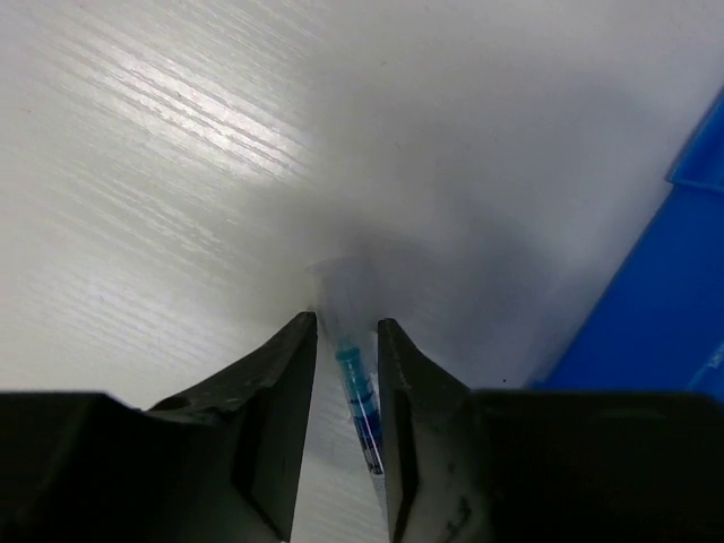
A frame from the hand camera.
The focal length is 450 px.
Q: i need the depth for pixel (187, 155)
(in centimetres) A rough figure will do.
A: 13cm.
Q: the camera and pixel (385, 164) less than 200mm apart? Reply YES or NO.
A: YES.
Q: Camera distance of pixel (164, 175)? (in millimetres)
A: 136mm.
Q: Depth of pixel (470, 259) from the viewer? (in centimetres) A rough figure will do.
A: 15cm.
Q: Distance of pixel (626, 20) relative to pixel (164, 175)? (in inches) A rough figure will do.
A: 6in.
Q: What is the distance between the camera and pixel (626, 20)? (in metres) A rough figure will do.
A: 0.13m.
